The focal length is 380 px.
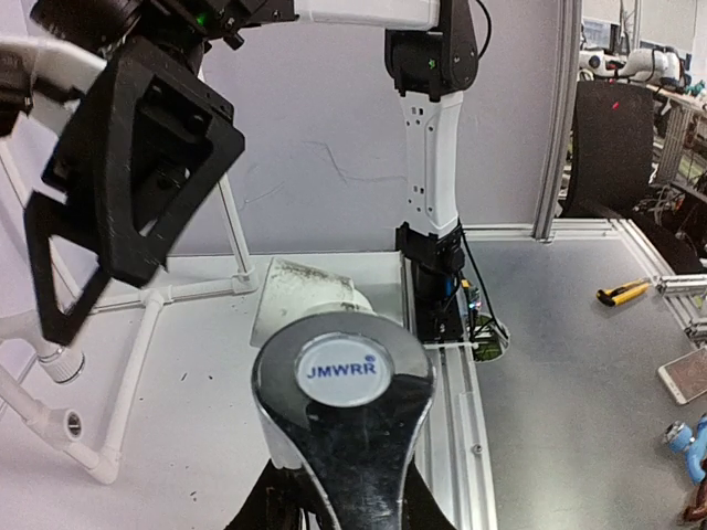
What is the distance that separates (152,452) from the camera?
423mm

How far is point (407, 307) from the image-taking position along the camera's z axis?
2.028 ft

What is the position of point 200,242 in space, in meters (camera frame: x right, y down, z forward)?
(-0.320, -0.035, 0.797)

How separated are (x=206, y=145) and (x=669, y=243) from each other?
1.587m

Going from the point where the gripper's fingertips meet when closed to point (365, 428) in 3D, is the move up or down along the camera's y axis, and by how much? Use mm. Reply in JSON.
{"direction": "up", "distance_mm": 24}

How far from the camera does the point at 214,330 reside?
60.9 cm

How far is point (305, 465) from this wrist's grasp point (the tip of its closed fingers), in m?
0.044

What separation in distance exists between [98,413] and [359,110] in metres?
0.666

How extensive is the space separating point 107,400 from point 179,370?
13.7 centimetres

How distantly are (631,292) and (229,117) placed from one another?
0.694m

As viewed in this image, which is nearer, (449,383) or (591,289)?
(449,383)

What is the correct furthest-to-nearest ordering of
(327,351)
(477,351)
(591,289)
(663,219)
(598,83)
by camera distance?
(663,219)
(598,83)
(591,289)
(477,351)
(327,351)

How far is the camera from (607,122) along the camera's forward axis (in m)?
1.009

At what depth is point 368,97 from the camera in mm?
605

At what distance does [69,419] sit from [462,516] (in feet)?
1.416

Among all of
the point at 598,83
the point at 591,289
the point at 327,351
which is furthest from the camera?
the point at 598,83

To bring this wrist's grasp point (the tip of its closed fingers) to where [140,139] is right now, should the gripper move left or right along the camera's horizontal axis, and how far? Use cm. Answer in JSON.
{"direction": "left", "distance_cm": 7.8}

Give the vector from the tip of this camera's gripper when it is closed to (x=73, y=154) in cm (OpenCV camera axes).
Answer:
(-12.0, -9.8, 3.8)

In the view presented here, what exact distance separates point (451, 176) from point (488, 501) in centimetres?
39.1

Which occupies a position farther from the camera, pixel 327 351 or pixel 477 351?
pixel 477 351

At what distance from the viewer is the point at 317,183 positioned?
709 mm

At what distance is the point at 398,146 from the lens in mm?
654

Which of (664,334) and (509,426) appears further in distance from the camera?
(664,334)

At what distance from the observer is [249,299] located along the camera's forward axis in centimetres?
66.6

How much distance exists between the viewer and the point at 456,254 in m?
0.512

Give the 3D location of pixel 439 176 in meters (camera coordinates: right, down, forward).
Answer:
(0.115, -0.099, 0.439)

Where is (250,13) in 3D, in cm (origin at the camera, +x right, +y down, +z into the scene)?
(-5.7, -14.8, 19.0)
